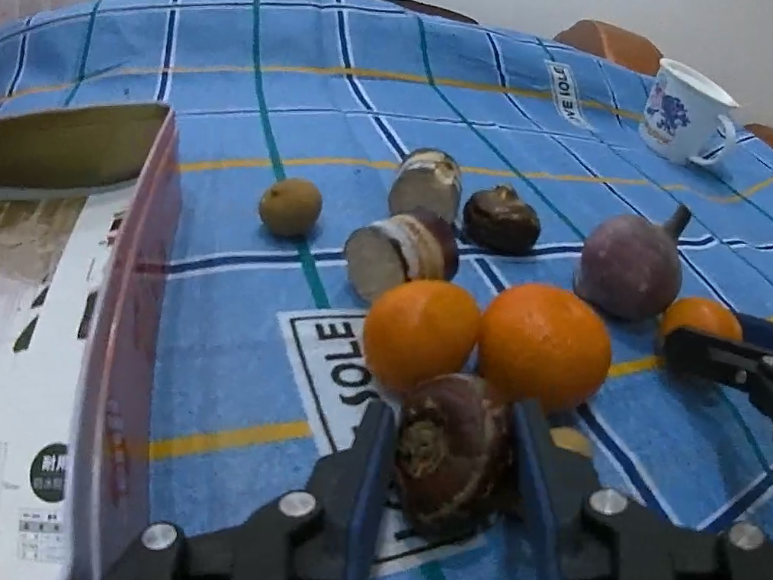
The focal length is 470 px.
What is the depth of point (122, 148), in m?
0.171
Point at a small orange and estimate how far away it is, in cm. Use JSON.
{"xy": [697, 317], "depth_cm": 18.6}
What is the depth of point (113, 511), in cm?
7.2
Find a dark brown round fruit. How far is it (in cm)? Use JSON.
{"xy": [453, 463], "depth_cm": 10.7}
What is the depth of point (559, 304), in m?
0.154
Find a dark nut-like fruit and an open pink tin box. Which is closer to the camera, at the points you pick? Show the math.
Dark nut-like fruit: pixel (501, 219), depth ≈ 21.7 cm
Open pink tin box: pixel (144, 265), depth ≈ 12.5 cm
Depths: 12.5 < 21.7
Closer to the camera: open pink tin box
